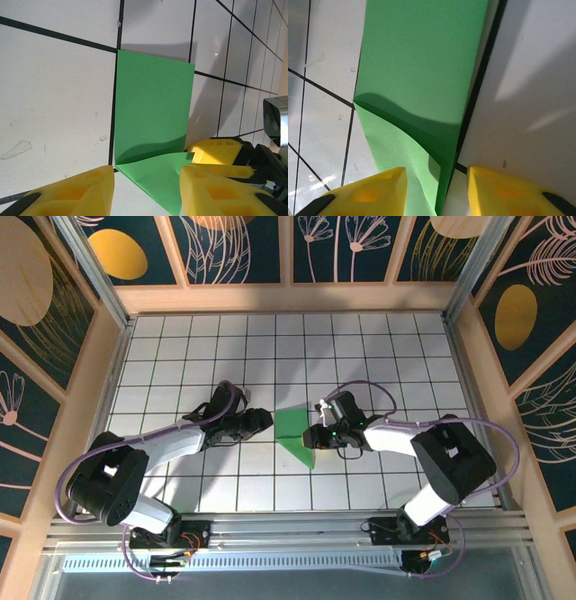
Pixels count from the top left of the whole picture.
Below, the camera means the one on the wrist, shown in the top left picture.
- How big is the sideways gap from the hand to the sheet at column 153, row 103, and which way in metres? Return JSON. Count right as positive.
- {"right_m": 0.008}
